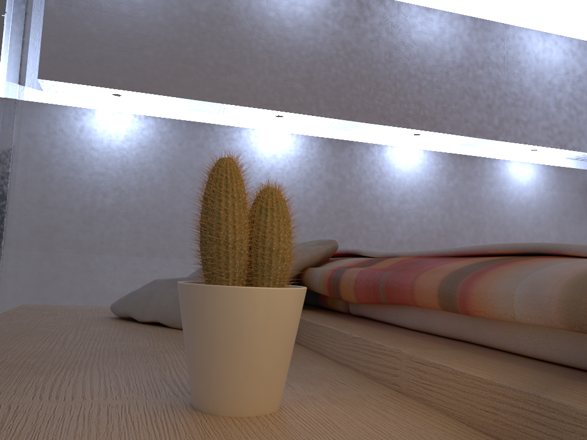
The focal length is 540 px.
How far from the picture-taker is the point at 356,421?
55 cm

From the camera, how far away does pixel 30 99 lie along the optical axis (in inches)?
117

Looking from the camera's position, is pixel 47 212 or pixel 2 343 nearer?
pixel 2 343

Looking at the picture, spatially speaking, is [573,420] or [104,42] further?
[104,42]

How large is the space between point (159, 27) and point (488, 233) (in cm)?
256

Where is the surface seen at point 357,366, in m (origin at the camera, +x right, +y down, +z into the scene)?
(0.10, 0.22, 0.82)

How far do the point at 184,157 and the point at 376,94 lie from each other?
1250mm

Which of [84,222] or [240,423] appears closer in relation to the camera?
[240,423]

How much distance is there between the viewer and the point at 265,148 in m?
3.37

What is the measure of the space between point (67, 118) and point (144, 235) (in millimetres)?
785

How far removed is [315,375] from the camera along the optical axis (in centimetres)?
77

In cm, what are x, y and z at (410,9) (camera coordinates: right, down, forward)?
(76, -137, 350)

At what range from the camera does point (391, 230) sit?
3.59 metres

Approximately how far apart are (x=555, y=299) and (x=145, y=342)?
2.37 ft

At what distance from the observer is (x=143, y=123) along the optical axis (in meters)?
3.15

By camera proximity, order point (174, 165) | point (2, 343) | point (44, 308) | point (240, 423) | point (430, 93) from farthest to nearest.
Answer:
1. point (430, 93)
2. point (174, 165)
3. point (44, 308)
4. point (2, 343)
5. point (240, 423)

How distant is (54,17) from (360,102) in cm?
178

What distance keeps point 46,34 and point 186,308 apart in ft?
9.07

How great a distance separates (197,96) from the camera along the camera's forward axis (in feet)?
9.96

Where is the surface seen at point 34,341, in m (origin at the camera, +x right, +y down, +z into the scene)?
(-0.46, 0.22, 0.96)

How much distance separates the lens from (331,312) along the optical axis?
4.10 ft

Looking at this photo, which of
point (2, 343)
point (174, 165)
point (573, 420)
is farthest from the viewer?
point (174, 165)

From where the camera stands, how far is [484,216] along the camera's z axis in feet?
12.5
